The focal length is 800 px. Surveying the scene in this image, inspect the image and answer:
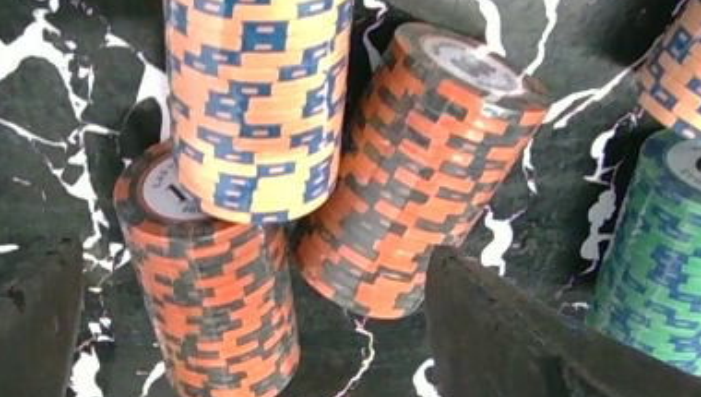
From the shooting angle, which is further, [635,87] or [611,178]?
[611,178]

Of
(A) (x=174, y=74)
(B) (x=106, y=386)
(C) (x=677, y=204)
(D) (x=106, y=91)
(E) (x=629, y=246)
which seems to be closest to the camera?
(A) (x=174, y=74)

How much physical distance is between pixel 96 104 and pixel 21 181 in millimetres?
32

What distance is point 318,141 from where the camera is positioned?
0.172m

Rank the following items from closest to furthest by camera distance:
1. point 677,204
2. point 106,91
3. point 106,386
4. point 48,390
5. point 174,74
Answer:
point 48,390 < point 174,74 < point 106,91 < point 677,204 < point 106,386

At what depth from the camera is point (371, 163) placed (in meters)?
0.188

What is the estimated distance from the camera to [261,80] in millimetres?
156

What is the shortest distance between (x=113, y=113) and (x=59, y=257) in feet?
0.246

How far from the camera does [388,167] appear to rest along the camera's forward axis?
18.5cm

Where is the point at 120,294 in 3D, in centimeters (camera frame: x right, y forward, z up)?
(-7.0, 23.8, -2.9)

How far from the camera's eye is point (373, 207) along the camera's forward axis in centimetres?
19.0

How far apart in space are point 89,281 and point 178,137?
0.260 feet

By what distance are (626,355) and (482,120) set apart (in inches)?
3.33

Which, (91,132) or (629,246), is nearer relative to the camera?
(91,132)

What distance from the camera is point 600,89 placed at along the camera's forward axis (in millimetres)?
228

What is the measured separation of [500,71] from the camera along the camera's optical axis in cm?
19.2

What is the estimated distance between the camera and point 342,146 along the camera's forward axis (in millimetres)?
196

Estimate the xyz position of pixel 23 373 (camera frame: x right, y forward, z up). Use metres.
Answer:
(-0.047, 0.110, -0.025)

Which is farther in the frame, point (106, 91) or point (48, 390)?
point (106, 91)

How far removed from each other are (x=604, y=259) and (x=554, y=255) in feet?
0.051

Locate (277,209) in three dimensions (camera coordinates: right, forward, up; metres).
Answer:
(-0.017, 0.177, -0.002)

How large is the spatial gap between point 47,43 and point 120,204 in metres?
0.042

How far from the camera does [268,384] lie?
21.9 cm
